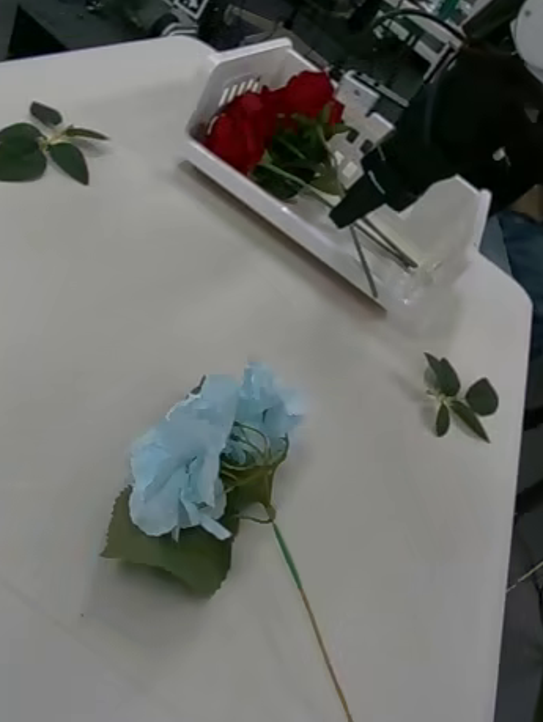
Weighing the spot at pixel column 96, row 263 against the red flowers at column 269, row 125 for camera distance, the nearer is the spot at pixel column 96, row 263.
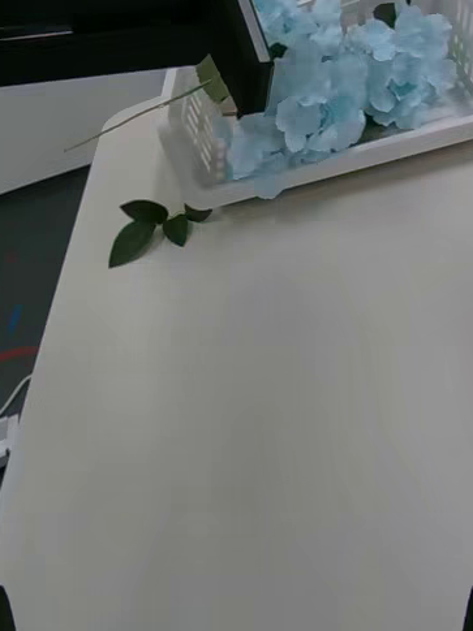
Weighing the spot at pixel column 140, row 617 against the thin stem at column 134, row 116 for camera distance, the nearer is the spot at pixel column 140, row 617.
